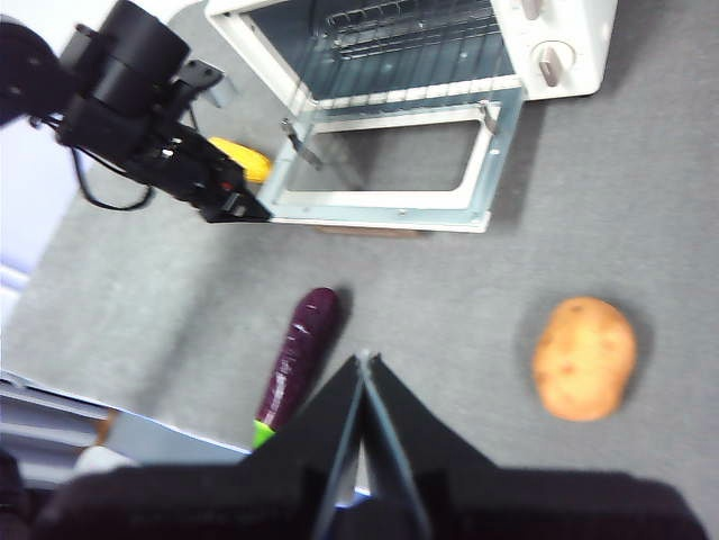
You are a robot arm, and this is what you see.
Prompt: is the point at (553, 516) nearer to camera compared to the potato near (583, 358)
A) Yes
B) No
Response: A

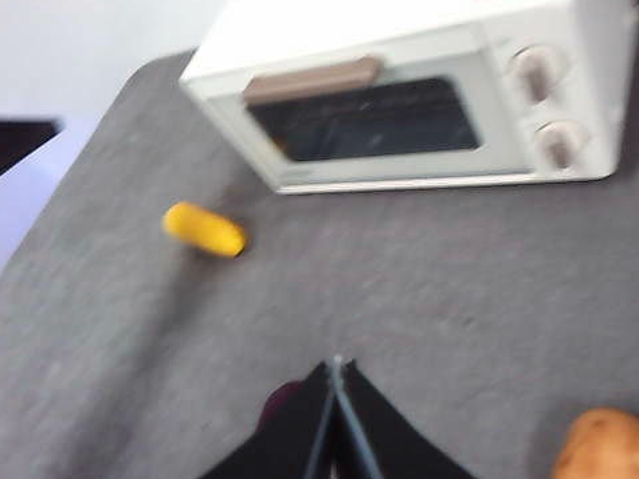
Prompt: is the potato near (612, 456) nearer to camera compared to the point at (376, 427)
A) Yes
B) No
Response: B

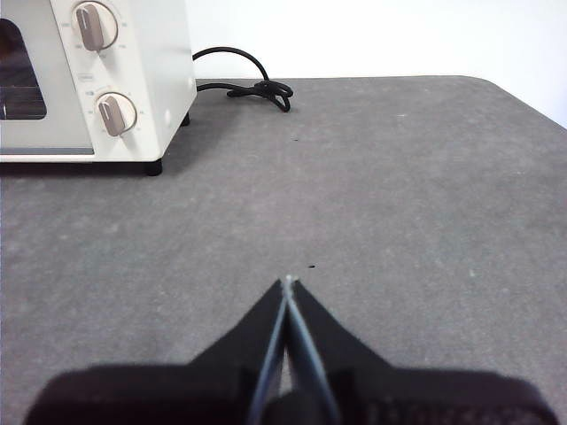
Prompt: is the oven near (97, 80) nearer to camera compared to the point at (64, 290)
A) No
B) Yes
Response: A

